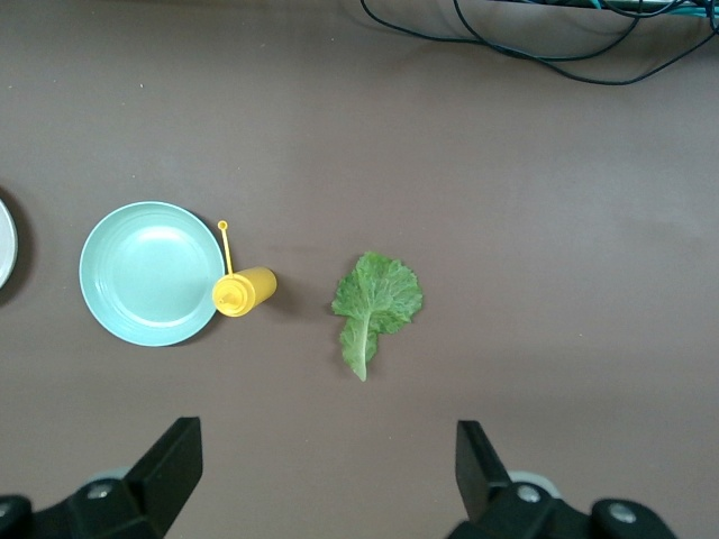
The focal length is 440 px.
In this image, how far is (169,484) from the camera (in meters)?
0.124

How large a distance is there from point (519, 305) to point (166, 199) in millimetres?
520

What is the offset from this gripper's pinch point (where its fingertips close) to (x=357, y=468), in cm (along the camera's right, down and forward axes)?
(0.4, 22.8, 46.8)

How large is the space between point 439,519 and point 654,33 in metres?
0.758

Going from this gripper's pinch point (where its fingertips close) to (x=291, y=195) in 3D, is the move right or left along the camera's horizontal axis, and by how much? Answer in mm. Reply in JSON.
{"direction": "left", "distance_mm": 88}

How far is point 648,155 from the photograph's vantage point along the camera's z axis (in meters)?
0.609

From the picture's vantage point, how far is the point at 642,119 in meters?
0.606

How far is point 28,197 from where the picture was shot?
0.603m

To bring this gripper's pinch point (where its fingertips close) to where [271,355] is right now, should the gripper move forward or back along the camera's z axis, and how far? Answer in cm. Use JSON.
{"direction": "forward", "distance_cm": 45.6}

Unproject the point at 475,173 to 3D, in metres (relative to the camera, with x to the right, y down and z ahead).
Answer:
(0.159, -0.137, 0.608)

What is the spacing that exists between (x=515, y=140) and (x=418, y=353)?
328 mm

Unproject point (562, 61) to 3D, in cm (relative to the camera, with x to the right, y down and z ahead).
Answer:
(27.7, -29.2, 59.8)

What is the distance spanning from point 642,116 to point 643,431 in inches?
17.96

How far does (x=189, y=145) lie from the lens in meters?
0.601

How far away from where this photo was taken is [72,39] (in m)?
0.591

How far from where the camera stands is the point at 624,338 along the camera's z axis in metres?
0.624

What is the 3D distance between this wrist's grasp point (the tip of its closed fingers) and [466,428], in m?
0.052

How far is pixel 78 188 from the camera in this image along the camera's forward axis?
1.979 ft

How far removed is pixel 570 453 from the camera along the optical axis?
0.634m

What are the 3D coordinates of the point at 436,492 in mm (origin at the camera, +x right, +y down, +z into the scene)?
(109, 325, 636)

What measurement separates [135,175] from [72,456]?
417mm

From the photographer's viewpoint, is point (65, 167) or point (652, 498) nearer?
point (65, 167)

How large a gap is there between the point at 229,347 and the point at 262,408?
0.326ft

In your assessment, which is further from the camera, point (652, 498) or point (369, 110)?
point (652, 498)

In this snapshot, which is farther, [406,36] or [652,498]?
[652,498]
